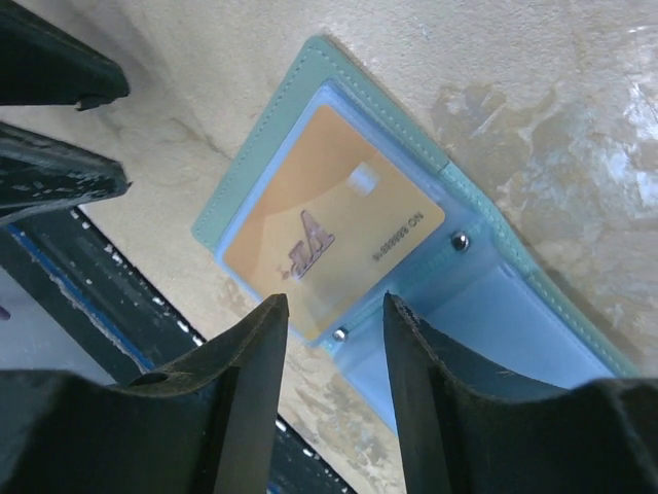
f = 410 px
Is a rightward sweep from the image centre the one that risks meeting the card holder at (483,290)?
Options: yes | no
yes
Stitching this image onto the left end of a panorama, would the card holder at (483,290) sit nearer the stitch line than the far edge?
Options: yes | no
yes
